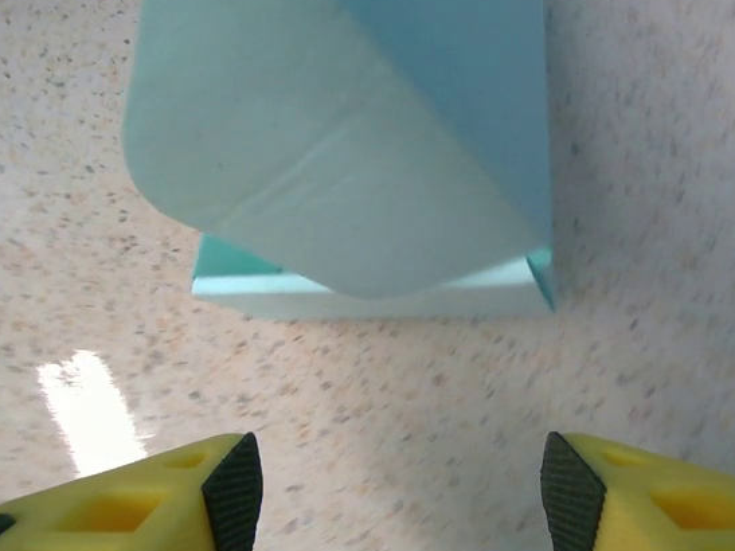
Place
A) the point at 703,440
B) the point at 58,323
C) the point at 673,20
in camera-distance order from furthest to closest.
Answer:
1. the point at 673,20
2. the point at 58,323
3. the point at 703,440

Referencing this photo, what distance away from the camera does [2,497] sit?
0.184 metres

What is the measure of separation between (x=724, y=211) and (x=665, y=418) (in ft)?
0.282

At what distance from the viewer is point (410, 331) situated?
19.3cm

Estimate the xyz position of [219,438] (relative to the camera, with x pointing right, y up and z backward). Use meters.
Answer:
(-0.024, -0.027, -0.088)

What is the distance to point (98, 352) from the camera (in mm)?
198

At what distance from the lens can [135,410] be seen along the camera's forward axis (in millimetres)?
191

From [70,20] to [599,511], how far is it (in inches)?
11.36

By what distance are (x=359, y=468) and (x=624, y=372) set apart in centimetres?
9.9

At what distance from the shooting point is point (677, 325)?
0.611 ft

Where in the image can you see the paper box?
[367,139]

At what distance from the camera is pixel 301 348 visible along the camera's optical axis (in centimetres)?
19.4

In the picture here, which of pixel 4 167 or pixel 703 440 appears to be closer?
pixel 703 440

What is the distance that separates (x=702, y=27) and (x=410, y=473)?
0.228 meters

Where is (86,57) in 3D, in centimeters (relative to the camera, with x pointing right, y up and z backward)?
(-12.7, 9.9, -24.0)

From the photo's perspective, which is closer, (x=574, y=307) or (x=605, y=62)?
(x=574, y=307)

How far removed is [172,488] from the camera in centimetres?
7.2

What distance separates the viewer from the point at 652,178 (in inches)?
8.03
